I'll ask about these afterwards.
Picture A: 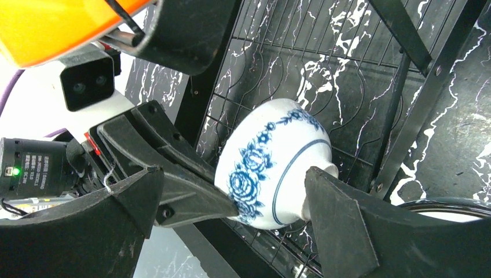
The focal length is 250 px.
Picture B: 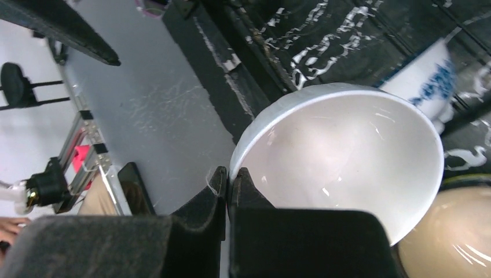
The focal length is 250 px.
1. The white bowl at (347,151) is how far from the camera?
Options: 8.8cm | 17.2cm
17.2cm
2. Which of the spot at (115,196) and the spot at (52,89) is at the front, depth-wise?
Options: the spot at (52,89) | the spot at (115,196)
the spot at (115,196)
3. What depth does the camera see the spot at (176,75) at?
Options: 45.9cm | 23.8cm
45.9cm
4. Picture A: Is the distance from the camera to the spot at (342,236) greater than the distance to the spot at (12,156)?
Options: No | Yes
No
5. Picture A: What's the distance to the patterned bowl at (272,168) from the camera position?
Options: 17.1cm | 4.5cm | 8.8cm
17.1cm
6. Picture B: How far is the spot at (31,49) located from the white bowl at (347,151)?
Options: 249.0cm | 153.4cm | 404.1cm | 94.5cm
249.0cm
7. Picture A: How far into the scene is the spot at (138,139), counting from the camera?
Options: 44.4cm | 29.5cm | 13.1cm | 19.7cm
19.7cm
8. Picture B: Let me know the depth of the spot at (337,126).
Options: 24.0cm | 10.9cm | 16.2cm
16.2cm
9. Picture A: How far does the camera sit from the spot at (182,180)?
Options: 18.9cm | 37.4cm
18.9cm
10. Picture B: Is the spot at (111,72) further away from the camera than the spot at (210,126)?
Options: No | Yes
Yes
